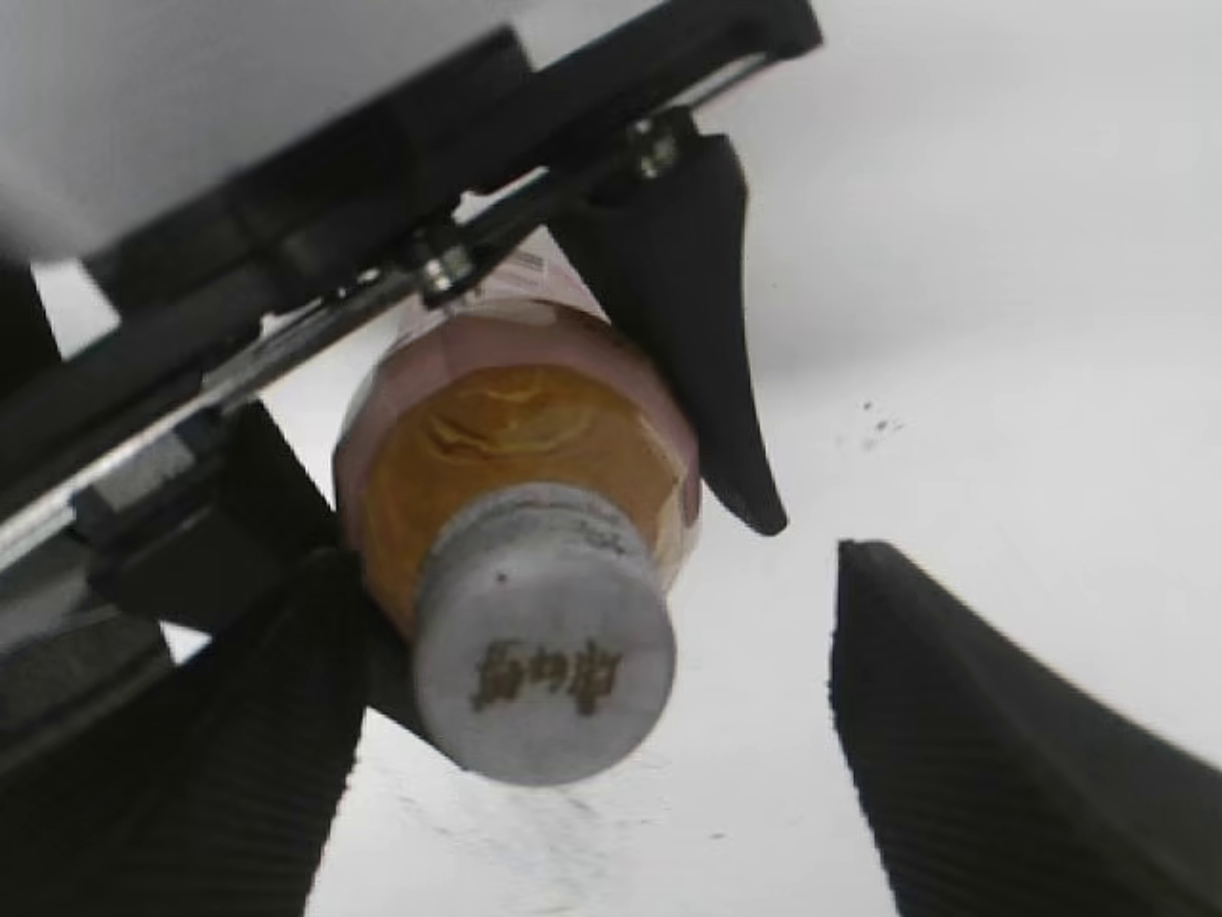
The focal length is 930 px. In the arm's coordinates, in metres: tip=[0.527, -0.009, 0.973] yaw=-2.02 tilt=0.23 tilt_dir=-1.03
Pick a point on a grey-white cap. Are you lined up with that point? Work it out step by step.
Grey-white cap: at (545, 658)
Where the gripper would land: (606, 619)
Offset right in the picture ≈ -0.010 m
Offset up in the picture ≈ 0.005 m, after correcting for the viewing angle (in raw pixels, the point is below the landing spot)
Picture right, in the arm's axes = (cos(yaw), sin(yaw)) = (cos(-2.02), sin(-2.02)) = (-0.434, -0.901)
Picture up, in the arm's axes = (-sin(yaw), cos(yaw)) = (0.901, -0.434)
Move = offset right × picture right + offset up × picture up = -0.010 × (-0.434, -0.901) + 0.005 × (0.901, -0.434) = (0.009, 0.007) m
New position = tip + move = (0.527, -0.009) + (0.009, 0.007) = (0.536, -0.002) m
Distance to move = √(0.009² + 0.007²) = 0.011 m
Lined up (within 0.02 m)? 0.011 < 0.02, so yes
